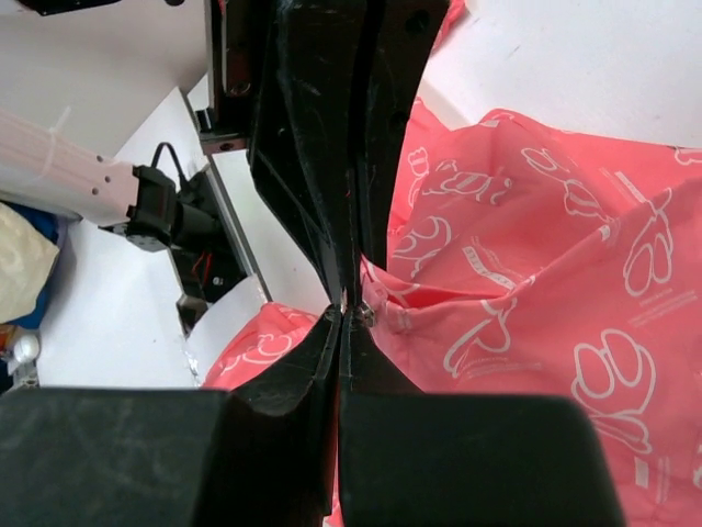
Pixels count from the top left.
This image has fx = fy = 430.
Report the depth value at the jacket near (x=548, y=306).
Maybe 18.6 cm.
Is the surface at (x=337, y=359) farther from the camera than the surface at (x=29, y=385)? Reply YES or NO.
NO
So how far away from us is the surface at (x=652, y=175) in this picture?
I'd say 32.7 cm.
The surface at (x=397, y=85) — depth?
The camera is 13.8 cm from the surface at (x=397, y=85).
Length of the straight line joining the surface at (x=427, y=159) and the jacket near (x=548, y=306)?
They're about 23.4 cm apart.
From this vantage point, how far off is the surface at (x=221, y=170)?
The camera is 62.7 cm from the surface at (x=221, y=170).
